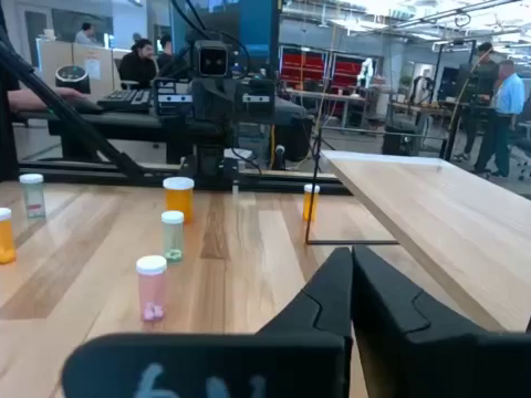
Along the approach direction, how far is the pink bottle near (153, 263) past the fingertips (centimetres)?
20.1

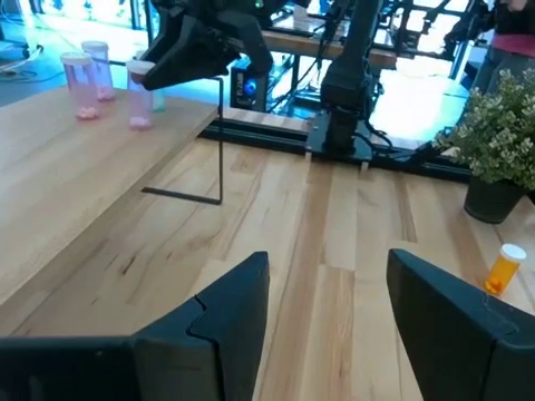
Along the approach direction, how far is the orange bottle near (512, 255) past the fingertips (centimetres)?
26.8

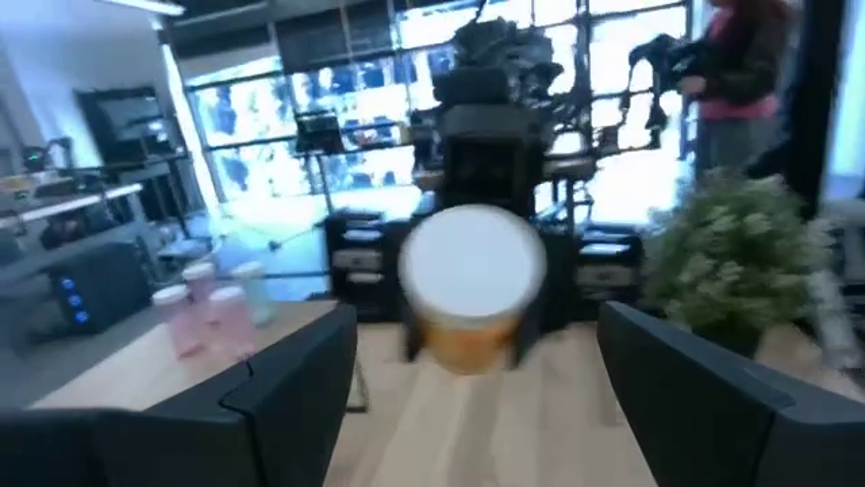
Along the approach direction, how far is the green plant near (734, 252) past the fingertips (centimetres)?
29.4

